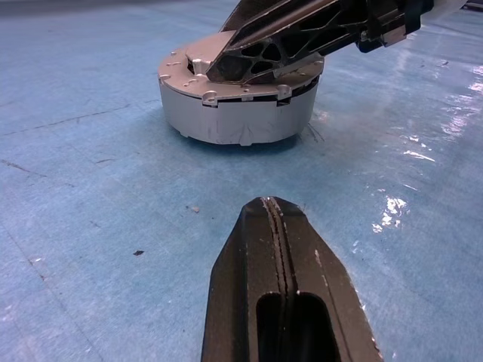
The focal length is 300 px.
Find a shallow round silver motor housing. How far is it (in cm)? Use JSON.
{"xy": [222, 113], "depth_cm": 14.4}
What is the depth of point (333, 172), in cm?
15.6
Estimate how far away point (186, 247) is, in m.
0.114
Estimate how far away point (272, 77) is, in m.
0.143
